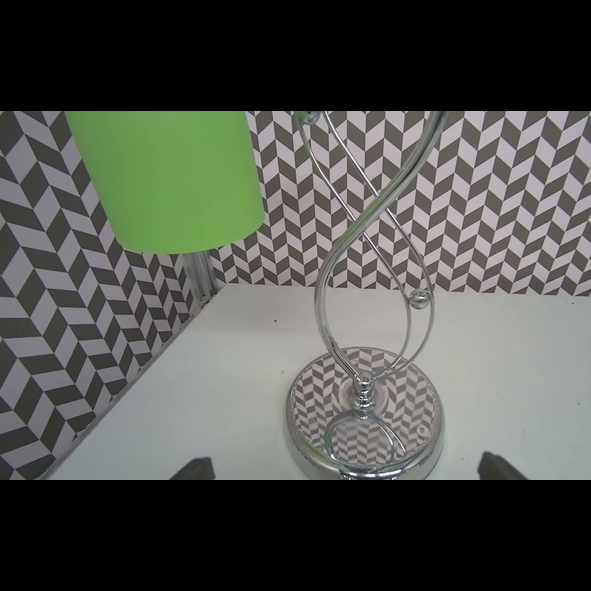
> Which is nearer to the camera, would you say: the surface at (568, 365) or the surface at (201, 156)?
Should be the surface at (201, 156).
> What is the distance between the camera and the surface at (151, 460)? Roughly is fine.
Its depth is about 0.26 meters.
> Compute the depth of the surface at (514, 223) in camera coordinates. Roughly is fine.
Maybe 0.38 meters.
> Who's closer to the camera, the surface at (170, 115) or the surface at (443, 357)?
the surface at (170, 115)
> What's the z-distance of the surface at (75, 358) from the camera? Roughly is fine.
The depth is 0.36 meters.
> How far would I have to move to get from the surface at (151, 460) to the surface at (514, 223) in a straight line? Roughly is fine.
Looks like 0.52 meters.
